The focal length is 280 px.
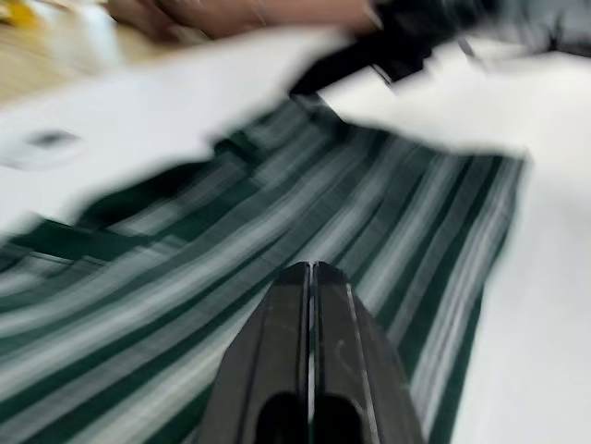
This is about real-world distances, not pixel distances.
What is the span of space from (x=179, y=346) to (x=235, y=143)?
0.591 ft

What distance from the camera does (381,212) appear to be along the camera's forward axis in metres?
0.194

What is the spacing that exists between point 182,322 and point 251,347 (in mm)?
85

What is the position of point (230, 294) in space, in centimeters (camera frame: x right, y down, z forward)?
(-3.5, 2.7, 13.8)

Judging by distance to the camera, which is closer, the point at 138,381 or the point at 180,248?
the point at 138,381

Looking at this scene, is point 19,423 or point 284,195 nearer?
point 19,423

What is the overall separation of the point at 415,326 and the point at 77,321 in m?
0.164

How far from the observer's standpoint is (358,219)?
0.181 meters

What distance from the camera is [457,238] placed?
17.7 cm

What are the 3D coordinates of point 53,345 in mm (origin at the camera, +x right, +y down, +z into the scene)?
(-108, 46, 121)

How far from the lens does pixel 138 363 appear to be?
125mm

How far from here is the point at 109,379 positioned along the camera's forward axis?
119mm

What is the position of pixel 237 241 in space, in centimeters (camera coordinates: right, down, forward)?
(-3.9, 0.1, 17.0)

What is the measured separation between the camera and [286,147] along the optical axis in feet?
0.800

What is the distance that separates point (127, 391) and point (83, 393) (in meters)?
0.016

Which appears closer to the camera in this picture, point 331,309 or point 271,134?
point 331,309

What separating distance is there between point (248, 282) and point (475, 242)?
14.0 centimetres

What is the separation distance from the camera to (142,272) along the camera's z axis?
0.516ft

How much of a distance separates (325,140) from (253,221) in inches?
4.52

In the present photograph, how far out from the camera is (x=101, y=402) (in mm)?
112

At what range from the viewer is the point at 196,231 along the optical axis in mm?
178

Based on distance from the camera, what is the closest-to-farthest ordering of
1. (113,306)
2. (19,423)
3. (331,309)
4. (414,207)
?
1. (331,309)
2. (19,423)
3. (113,306)
4. (414,207)

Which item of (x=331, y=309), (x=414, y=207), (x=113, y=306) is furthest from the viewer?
(x=414, y=207)
